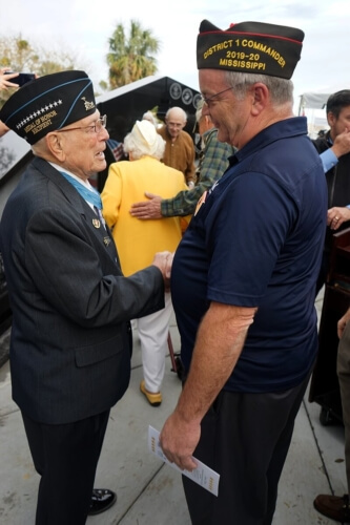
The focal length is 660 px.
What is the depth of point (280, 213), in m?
1.535
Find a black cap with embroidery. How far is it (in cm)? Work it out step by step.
Position in the image: (249, 48)
Edge pixels: (197, 46), (301, 50)
Size in the image = sqrt((301 - 197)^2 + (50 - 46)^2) = 104 px
Physical size ≈ 25.8 cm
Depth = focal length * physical size / size in the image = 660 * 25.8 / 104 = 163.7 cm
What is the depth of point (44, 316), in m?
1.801
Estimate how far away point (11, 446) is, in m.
2.774
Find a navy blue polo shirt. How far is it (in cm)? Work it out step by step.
Position in the image: (260, 255)
Edge pixels: (245, 390), (272, 125)
Size in the image = sqrt((272 - 245)^2 + (390 - 125)^2) = 266 px
Physical size ≈ 66.6 cm
Depth = focal length * physical size / size in the image = 660 * 66.6 / 266 = 165.2 cm
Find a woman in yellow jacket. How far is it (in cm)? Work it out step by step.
Position in the image: (143, 235)
Edge pixels: (137, 122), (156, 405)
Size in the image = sqrt((156 - 137)^2 + (405 - 122)^2) = 284 px
Physical size ≈ 133.1 cm
Depth = focal length * physical size / size in the image = 660 * 133.1 / 284 = 309.3 cm
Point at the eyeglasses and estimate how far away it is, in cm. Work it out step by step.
Position in the image: (93, 126)
Edge pixels: (58, 131), (106, 123)
Size in the image = sqrt((106 - 58)^2 + (131 - 123)^2) = 49 px
Physical size ≈ 14.6 cm
Depth = focal length * physical size / size in the image = 660 * 14.6 / 49 = 196.7 cm
